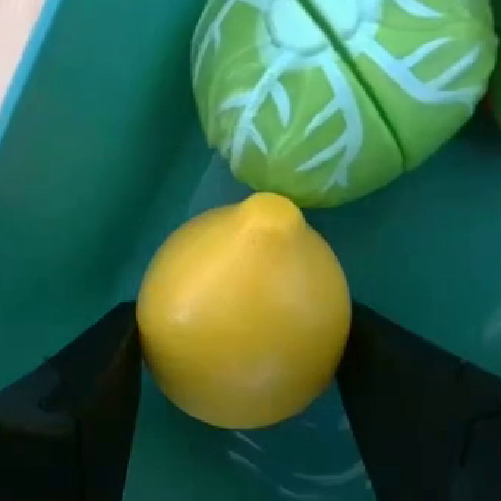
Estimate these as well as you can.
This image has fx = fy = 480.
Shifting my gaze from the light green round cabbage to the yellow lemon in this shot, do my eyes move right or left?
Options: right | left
left

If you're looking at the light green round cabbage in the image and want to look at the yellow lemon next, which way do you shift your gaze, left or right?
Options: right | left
left

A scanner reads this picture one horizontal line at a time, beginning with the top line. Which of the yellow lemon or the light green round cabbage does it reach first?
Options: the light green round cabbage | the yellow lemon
the light green round cabbage

